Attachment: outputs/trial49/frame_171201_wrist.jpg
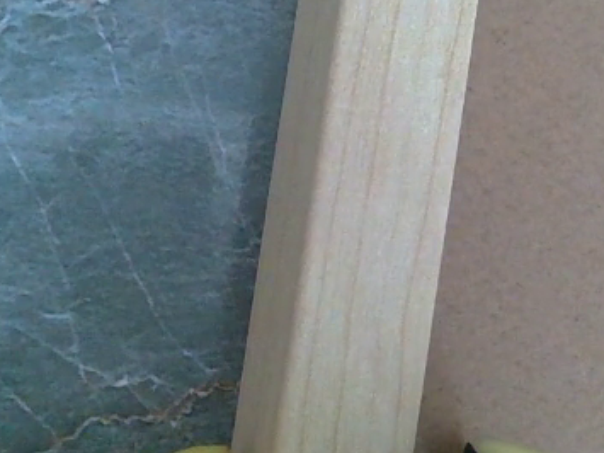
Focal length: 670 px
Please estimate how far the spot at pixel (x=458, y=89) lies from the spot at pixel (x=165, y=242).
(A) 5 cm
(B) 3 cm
(A)

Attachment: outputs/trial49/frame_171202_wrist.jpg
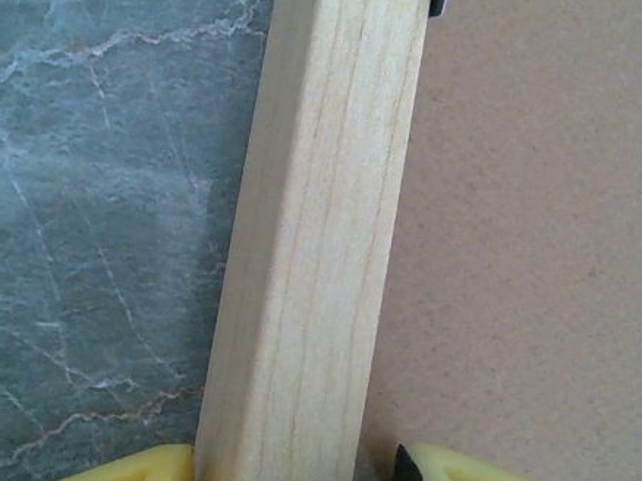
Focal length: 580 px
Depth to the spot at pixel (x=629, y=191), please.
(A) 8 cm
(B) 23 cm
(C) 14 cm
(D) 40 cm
(C)

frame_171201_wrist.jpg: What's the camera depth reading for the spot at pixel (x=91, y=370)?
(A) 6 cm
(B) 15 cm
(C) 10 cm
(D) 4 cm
(C)

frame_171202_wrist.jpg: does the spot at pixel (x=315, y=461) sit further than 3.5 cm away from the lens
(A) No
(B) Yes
(B)

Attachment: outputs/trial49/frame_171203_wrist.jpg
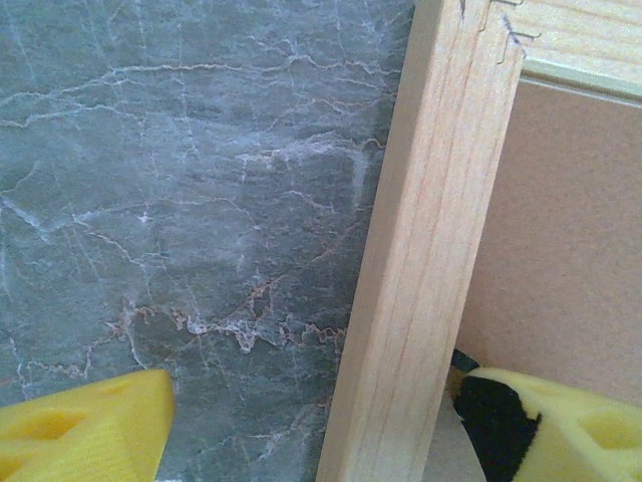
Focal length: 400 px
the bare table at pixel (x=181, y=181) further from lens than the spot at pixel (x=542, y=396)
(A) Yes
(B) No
(A)

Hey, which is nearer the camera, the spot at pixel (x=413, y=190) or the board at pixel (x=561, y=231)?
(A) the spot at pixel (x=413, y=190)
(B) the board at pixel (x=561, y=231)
(A)

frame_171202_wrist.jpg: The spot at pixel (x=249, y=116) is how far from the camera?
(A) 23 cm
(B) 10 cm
(B)

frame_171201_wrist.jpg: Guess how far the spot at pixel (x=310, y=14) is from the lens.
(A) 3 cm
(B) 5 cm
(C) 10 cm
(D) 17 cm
(C)

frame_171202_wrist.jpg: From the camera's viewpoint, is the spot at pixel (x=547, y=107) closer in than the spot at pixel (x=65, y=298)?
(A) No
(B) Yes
(A)

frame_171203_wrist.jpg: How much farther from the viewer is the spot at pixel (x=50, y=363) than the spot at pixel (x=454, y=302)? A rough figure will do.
2 cm

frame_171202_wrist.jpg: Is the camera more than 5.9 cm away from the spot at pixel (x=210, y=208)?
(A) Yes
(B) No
(A)

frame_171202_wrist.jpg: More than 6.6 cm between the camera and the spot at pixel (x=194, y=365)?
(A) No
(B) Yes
(B)

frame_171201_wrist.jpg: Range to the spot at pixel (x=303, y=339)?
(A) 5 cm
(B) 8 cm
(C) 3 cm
(B)

